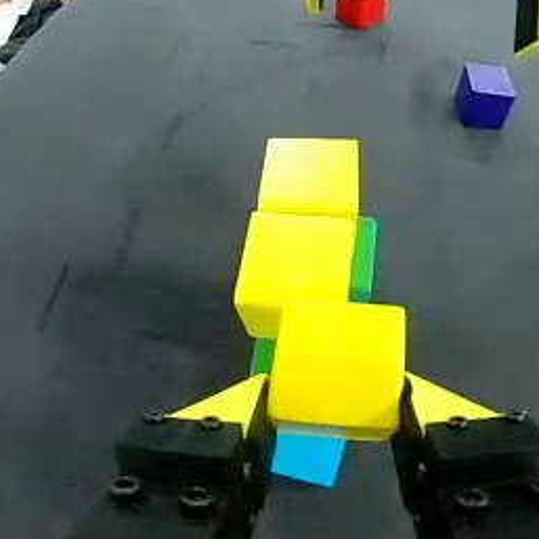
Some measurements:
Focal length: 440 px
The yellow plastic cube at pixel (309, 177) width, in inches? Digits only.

1.2

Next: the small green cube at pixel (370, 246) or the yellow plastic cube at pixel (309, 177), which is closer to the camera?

yellow plastic cube

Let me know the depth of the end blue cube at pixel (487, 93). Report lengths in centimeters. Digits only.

25.8

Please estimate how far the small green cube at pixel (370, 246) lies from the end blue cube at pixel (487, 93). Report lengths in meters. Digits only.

0.155

